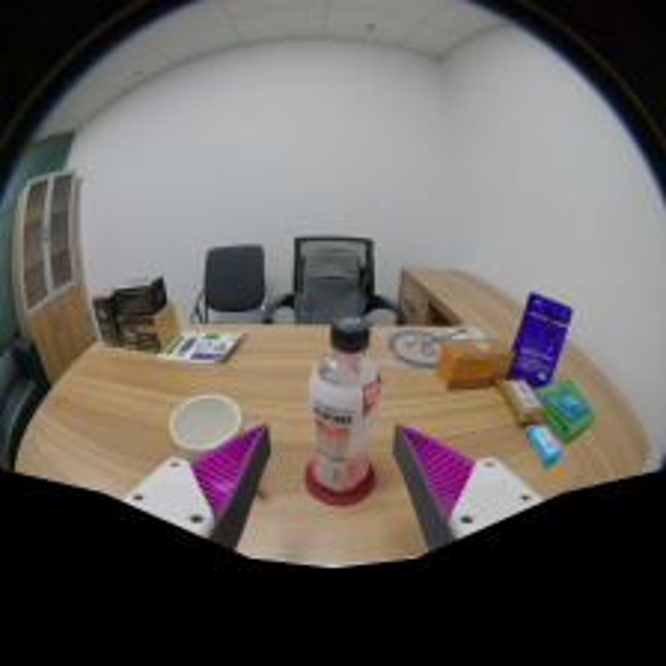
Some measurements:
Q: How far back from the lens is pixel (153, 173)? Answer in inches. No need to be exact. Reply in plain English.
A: Judging by eye, pixel (153, 173) is 50 inches from the camera.
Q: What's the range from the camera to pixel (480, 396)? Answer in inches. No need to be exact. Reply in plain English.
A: The camera is separated from pixel (480, 396) by 17 inches.
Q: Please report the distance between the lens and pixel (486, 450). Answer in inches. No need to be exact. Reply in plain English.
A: Judging by eye, pixel (486, 450) is 12 inches from the camera.
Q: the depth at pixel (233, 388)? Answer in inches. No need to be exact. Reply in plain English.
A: Relative to the camera, pixel (233, 388) sits at a depth of 17 inches.
